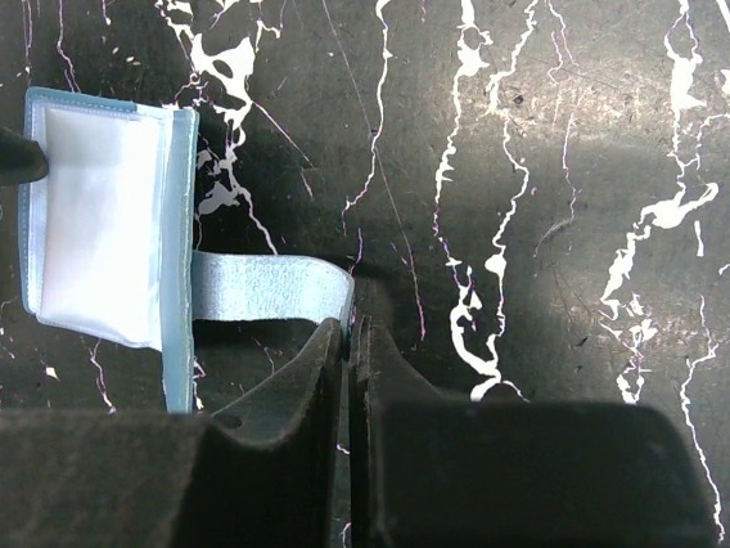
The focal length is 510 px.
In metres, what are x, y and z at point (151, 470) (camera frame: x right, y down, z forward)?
(-0.013, 0.012, 0.031)

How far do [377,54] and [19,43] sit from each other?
0.529ft

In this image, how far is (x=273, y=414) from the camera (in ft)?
0.253

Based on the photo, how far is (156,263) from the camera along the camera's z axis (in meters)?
0.206

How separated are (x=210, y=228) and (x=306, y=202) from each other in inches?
1.75

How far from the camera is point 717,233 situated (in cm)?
15.4

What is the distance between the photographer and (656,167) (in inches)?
6.15

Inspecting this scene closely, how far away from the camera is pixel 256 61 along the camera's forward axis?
18.9 cm

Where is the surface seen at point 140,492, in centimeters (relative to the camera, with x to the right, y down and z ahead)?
(-1.3, 1.3, 3.0)

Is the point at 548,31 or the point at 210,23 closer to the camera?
the point at 548,31

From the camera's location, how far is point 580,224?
0.166 metres

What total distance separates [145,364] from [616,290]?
19.8cm

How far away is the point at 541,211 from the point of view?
169 millimetres

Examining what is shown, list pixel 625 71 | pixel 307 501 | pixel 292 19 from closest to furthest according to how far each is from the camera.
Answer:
pixel 307 501 < pixel 625 71 < pixel 292 19

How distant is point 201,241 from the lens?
0.211m

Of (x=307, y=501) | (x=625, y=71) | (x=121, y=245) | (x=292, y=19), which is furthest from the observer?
(x=121, y=245)

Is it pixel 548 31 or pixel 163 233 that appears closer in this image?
pixel 548 31

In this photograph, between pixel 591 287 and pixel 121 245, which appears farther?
pixel 121 245

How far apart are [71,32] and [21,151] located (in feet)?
0.177

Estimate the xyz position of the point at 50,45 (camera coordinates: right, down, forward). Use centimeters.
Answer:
(-13.3, -9.7, 21.5)

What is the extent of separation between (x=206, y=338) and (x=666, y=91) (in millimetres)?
194

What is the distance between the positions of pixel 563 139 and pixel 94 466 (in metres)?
0.164

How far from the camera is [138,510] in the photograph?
3.0 centimetres
